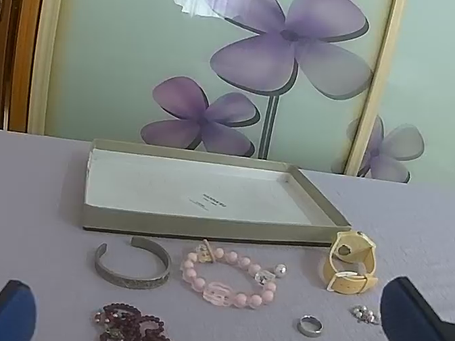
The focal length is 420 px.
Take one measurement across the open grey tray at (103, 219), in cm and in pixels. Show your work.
Real size ~ 31.4 cm
Opposite edges: (83, 183), (339, 211)
Size in pixels = sqrt((339 - 83)**2 + (211 - 183)**2) = 258 px
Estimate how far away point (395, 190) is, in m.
0.71
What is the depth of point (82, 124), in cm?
92.8
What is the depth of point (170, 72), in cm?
92.3
